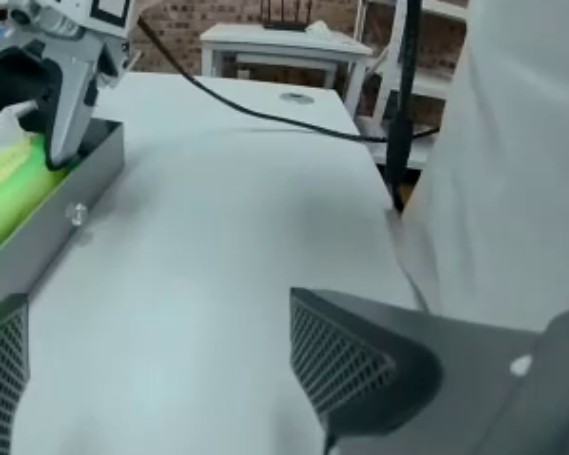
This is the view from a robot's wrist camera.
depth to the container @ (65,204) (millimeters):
178
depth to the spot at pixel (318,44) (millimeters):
1260
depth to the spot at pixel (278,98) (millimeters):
541
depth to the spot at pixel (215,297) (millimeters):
209
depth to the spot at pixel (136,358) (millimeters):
159
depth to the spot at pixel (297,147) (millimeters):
401
